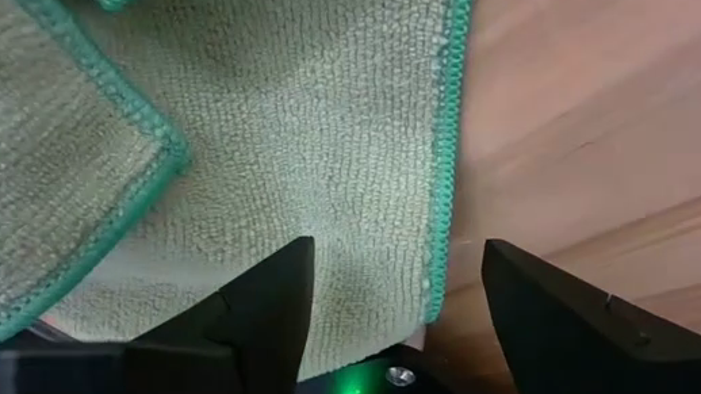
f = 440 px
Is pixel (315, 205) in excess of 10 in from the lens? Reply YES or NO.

NO.

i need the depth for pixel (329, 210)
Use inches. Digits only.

5

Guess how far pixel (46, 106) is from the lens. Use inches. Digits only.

4

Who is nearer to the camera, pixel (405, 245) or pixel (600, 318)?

pixel (600, 318)

